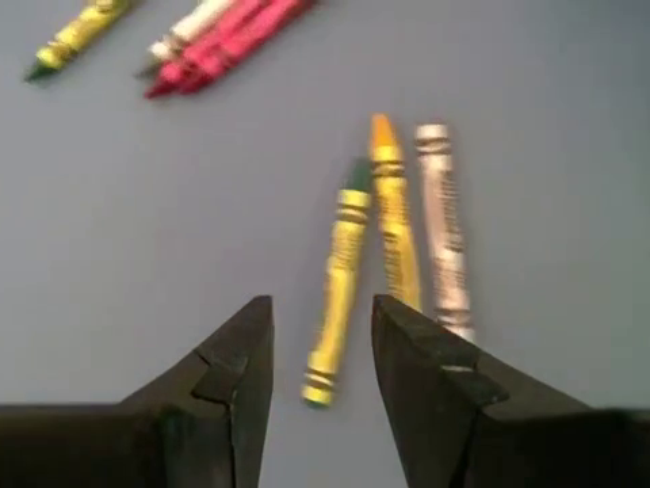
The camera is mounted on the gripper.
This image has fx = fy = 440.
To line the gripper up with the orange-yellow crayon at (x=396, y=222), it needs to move 2.9 centimeters right.
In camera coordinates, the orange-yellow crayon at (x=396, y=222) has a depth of 15.6 centimeters.
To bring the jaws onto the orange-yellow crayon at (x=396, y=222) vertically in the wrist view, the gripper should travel 0.8 centimeters up.
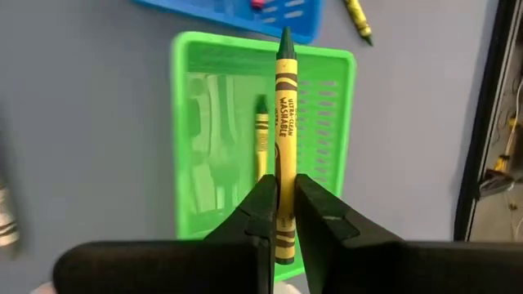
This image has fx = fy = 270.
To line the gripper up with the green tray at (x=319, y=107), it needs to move 3.4 centimeters right.
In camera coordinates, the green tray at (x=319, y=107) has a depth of 19.8 centimeters.
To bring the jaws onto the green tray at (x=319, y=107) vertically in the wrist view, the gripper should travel 1.3 centimeters up.
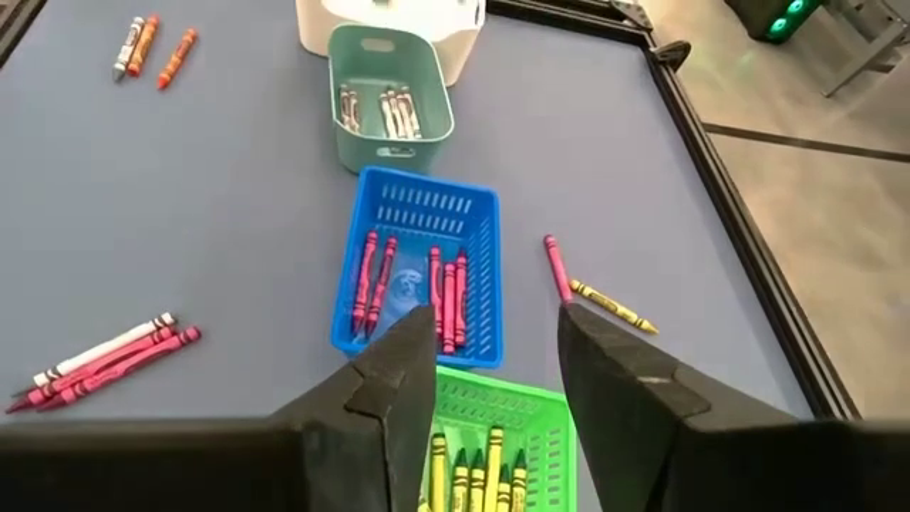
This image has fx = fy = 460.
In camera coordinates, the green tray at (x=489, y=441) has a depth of 32.1 centimeters.
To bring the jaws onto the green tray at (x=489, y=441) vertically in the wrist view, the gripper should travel 17.9 centimeters down.
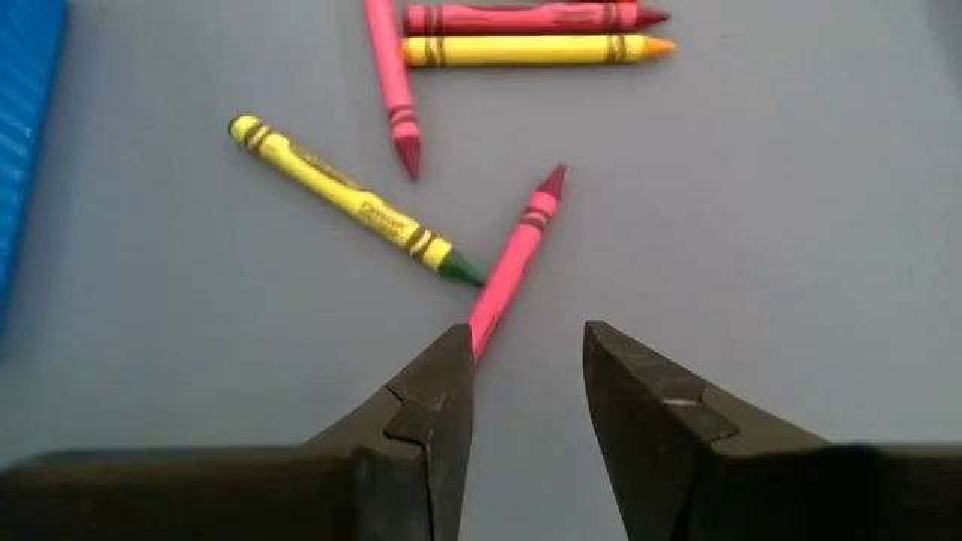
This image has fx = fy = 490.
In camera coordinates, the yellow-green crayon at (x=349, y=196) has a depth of 14.5 centimeters.
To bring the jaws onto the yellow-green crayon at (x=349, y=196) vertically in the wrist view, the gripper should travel 2.5 centimeters up.
